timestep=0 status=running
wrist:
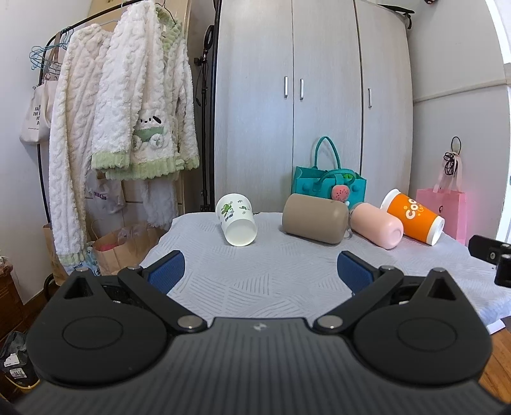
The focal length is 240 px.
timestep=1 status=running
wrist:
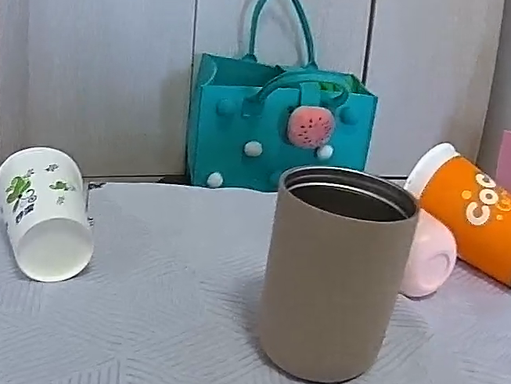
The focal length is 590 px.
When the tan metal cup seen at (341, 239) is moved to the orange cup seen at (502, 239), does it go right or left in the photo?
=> right
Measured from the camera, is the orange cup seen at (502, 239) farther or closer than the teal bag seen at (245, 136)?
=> closer
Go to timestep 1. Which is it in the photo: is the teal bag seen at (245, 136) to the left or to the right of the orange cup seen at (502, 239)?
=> left
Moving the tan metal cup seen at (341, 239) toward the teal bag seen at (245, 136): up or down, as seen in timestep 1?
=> up
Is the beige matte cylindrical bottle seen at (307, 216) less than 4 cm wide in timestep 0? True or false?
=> false
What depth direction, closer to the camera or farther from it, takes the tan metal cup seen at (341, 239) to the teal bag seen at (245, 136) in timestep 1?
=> farther
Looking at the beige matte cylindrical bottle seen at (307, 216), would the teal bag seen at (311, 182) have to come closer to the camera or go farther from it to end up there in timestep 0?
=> closer
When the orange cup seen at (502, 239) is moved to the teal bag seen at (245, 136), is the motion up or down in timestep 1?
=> up
